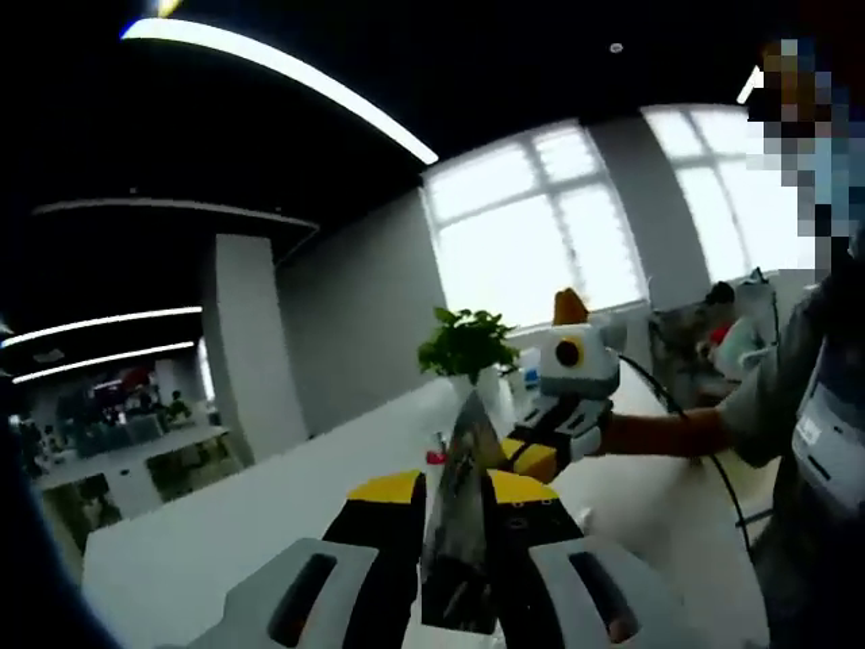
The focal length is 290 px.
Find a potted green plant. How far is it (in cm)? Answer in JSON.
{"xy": [466, 345], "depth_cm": 98.5}
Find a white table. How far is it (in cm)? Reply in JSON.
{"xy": [272, 514], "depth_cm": 44.4}
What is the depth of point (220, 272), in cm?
209.1
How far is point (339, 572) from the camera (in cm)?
4.7
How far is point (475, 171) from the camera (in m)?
2.380
